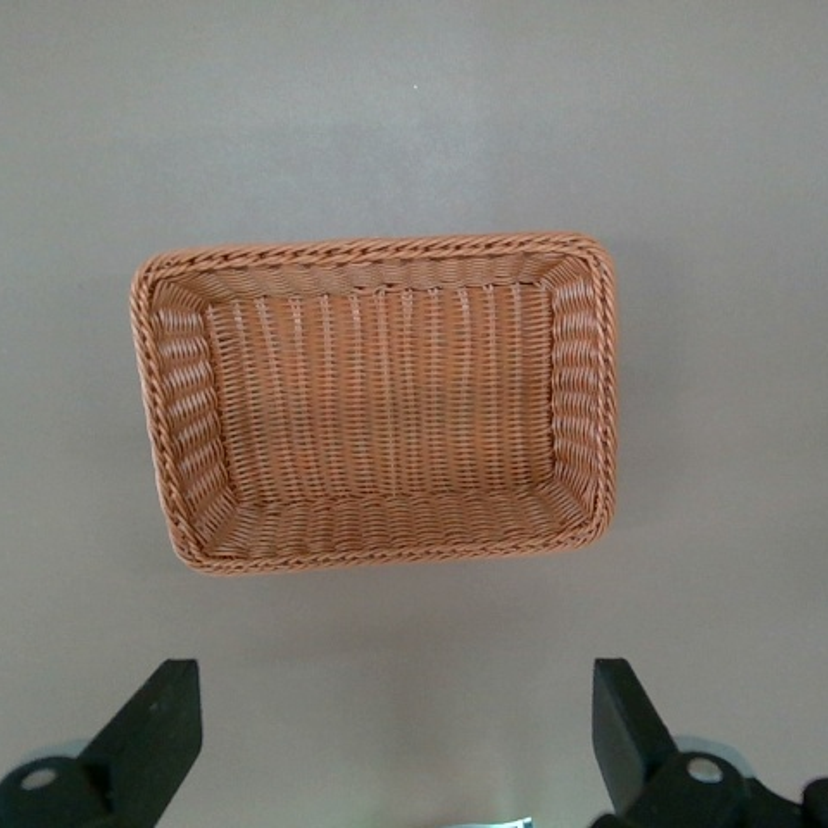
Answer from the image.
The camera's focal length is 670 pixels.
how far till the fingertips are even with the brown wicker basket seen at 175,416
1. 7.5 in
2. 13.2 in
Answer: 2
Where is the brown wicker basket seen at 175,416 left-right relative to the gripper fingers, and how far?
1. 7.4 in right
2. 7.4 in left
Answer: 2
